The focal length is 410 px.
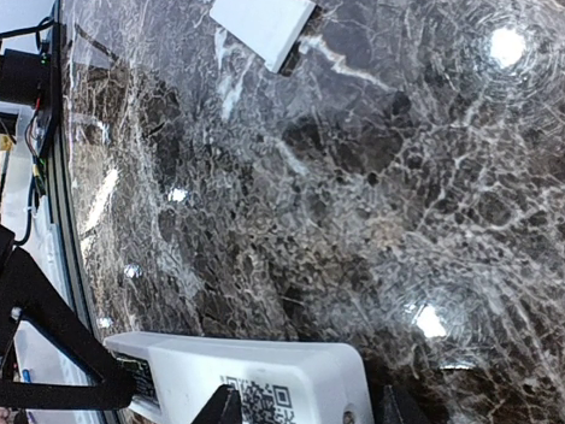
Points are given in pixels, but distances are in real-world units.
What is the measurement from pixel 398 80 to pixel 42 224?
1.341 ft

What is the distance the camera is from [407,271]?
3.77 inches

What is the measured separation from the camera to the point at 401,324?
0.315ft

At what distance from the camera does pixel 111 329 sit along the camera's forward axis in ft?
0.777

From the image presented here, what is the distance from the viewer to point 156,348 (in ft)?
0.466

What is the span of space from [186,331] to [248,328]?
1.73 inches

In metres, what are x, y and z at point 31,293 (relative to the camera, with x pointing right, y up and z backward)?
(-0.100, -0.033, -0.143)

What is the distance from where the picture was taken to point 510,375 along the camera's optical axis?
0.075m

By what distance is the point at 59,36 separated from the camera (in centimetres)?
43.6

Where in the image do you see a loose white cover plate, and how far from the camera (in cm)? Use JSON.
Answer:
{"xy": [260, 17], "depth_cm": 13.8}

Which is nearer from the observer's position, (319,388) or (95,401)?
(319,388)

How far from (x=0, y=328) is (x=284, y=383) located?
0.380 ft

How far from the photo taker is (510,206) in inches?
3.06

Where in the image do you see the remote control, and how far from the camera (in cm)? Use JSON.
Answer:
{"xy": [298, 394], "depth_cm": 8.5}

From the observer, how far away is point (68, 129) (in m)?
0.339

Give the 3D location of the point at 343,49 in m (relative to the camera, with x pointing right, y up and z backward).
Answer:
(0.017, 0.047, -0.112)

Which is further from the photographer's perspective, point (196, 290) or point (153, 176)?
point (153, 176)

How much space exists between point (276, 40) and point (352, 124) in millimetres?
45

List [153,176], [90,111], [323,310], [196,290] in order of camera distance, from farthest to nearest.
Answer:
[90,111] → [153,176] → [196,290] → [323,310]
